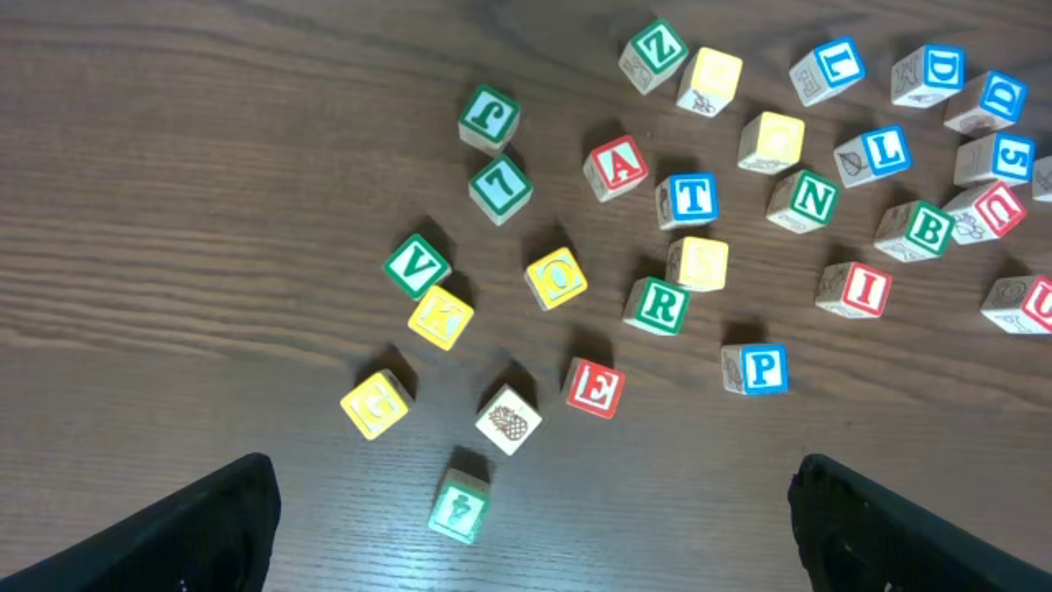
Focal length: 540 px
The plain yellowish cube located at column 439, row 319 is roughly 1.2 inches across.
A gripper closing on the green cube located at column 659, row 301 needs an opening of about 1.4 inches.
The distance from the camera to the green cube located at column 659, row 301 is 13.3 inches.
